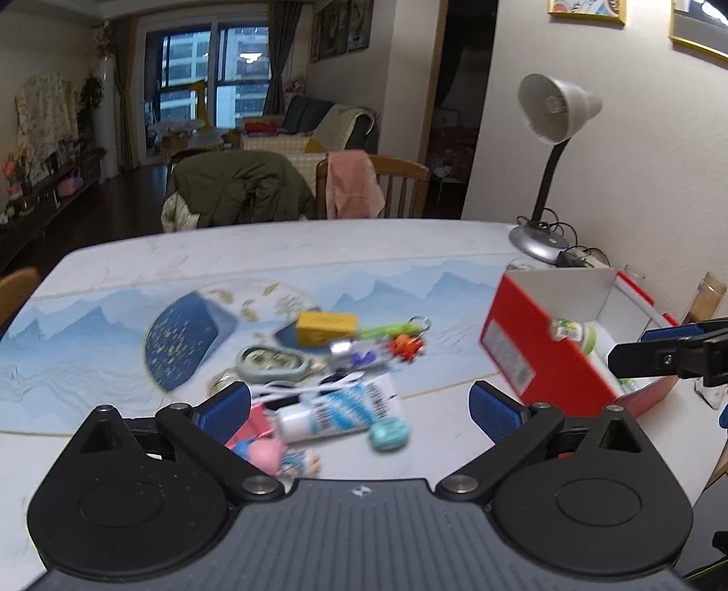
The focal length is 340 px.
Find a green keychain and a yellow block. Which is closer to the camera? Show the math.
Green keychain: pixel (418, 325), depth: about 43.9 cm
Yellow block: pixel (317, 329), depth: about 39.4 cm
Depths: 39.4 < 43.9
Answer: yellow block
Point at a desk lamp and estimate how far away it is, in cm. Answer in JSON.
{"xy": [557, 107], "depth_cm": 48.2}
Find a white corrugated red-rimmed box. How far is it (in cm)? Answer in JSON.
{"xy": [542, 368], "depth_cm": 32.6}
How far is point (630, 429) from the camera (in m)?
0.067
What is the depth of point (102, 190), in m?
3.067
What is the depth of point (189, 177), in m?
1.107
